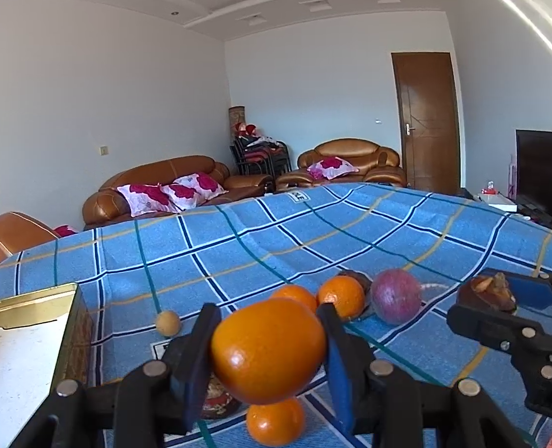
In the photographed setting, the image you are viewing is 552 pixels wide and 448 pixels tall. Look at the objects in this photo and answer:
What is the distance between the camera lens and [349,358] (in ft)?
0.27

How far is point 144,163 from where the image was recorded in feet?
10.12

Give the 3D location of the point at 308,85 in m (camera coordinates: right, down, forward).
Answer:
(0.491, -2.054, 4.108)

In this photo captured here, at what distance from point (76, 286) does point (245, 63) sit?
4.87m

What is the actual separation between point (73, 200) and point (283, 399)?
9.510ft

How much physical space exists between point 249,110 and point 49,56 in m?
3.17

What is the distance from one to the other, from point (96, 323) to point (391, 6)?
4676 mm

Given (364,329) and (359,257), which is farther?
(359,257)

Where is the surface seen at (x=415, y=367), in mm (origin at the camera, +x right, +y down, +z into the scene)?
(110, 111, 198)

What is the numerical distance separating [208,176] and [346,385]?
3338 mm

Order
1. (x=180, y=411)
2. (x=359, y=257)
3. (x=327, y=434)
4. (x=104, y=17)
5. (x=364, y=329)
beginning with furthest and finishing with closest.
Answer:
1. (x=104, y=17)
2. (x=359, y=257)
3. (x=364, y=329)
4. (x=327, y=434)
5. (x=180, y=411)

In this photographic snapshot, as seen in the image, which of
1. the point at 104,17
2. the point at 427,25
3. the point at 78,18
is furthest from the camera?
the point at 427,25

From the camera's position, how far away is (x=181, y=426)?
0.06 m

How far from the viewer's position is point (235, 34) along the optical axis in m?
4.08

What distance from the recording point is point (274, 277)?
1.238 ft

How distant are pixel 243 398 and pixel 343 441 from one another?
114 mm

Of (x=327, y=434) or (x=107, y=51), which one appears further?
(x=107, y=51)

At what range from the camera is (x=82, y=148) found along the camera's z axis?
2352 millimetres

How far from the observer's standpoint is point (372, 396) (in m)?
0.07

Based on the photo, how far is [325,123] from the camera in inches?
164.69

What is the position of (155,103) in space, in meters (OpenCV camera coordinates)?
(-1.426, -1.451, 3.183)

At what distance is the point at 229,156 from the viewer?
4.51 m

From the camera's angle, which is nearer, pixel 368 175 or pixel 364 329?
pixel 364 329
